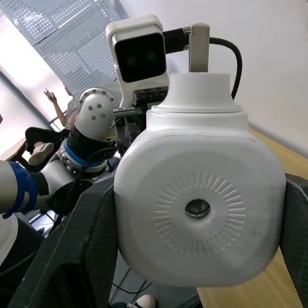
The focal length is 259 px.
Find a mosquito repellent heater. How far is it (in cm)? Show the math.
Location: (199, 205)
Edges: (199, 72), (199, 286)
Span in the image = 286 - 72 = 214 px
Physical span ≈ 7.2 cm
Depth = focal length * physical span / span in the image = 259 * 7.2 / 214 = 8.7 cm
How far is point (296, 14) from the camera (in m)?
0.290
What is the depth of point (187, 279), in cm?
8.8
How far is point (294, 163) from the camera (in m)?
0.488
